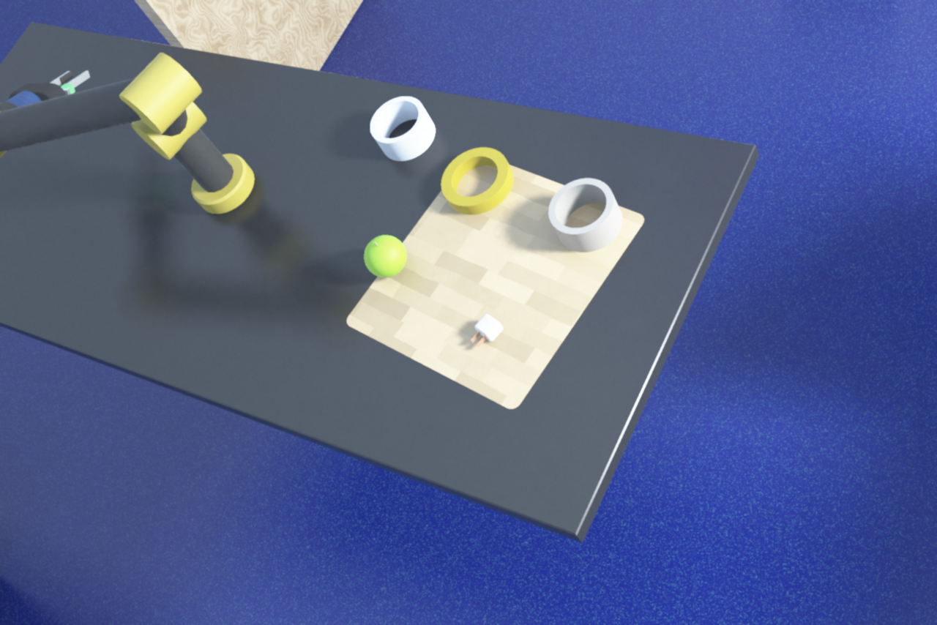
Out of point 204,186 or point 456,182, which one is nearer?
point 456,182

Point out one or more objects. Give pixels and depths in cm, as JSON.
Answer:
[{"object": "plug", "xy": [487, 329], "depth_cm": 176.6}]

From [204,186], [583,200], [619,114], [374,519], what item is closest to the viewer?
[583,200]

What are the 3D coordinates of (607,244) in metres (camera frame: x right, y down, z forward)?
(0.198, -0.097, 1.791)

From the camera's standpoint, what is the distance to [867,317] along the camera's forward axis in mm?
2460

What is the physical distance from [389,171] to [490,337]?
39.9cm

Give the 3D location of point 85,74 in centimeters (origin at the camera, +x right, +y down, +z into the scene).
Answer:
(-68.5, -42.6, 224.0)

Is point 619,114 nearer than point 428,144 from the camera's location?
No

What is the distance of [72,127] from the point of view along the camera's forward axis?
1902mm

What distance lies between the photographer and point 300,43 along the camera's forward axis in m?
3.324

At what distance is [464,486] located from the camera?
1.675 metres

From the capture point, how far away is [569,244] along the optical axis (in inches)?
70.71

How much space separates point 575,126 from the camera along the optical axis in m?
1.927

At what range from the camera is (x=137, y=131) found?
1.988m

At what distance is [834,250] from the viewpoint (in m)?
2.561

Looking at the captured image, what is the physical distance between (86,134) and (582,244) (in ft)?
3.532

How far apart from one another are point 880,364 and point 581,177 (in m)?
0.868

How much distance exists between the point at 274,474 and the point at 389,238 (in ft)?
3.508
